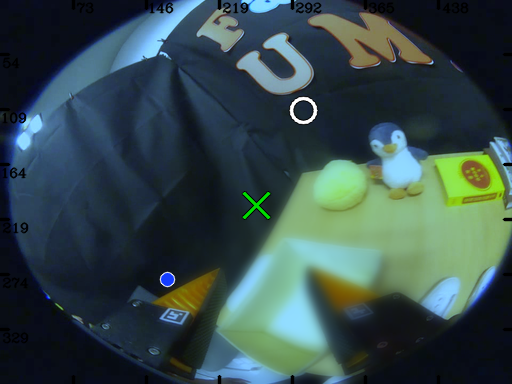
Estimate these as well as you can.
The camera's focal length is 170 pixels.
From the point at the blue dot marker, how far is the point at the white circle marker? Looks like 1.170 meters.
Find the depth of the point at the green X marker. 0.991 meters.
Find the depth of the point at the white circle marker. I'd say 0.683 meters.
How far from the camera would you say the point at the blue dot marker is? About 0.733 meters from the camera.
